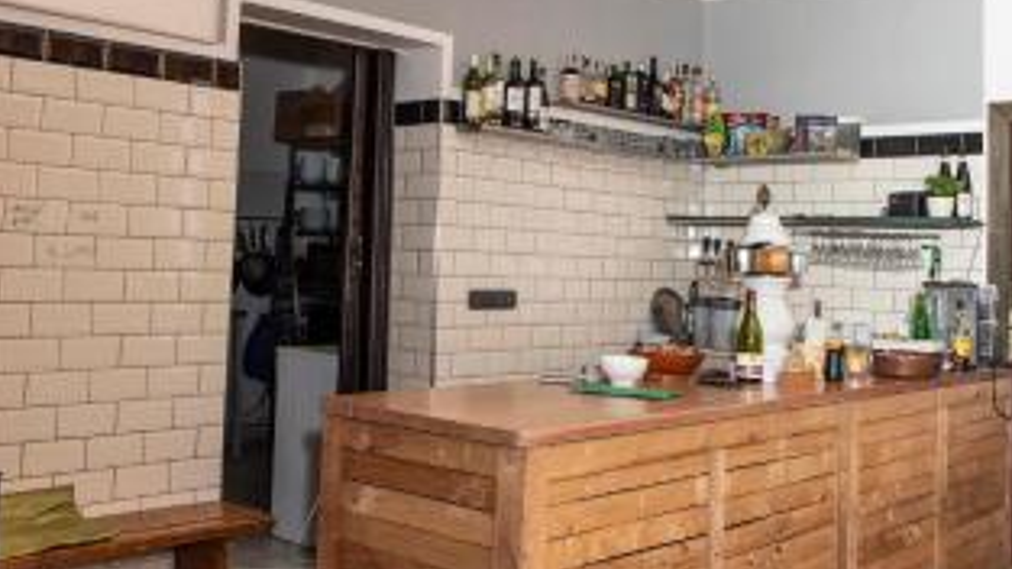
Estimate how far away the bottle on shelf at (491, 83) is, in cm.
477.0
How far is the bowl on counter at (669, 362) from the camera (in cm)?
379.5
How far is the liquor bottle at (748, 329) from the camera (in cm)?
385.3
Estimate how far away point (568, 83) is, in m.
5.195
